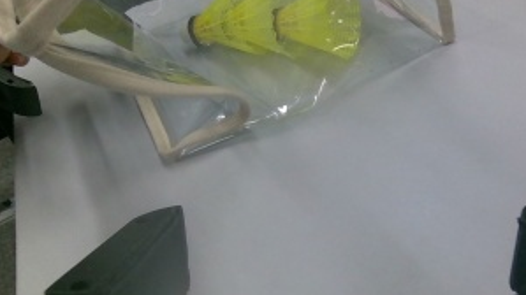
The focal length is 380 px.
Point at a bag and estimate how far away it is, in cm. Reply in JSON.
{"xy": [231, 57], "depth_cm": 34.1}
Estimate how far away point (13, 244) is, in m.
1.148
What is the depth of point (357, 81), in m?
0.297
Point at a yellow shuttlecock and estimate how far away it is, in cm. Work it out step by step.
Position in the image: (319, 20)
Edges: (275, 23), (359, 23)
Size in the image = 359 − 275 = 84 px
Real size ≈ 6.8 cm
Depth = focal length × real size / size in the image = 380 × 6.8 / 84 = 30.8 cm
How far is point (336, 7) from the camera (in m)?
0.297
